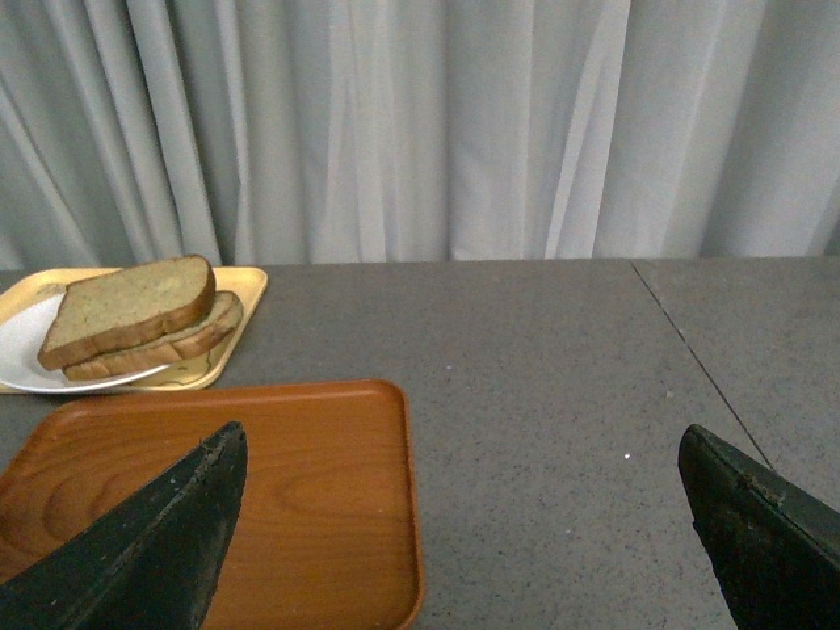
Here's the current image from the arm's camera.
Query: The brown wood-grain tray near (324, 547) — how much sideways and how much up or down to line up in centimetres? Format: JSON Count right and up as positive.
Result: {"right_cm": -7.1, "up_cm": -23.2}
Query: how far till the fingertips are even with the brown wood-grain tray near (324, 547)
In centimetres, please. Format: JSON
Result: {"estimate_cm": 14.6}
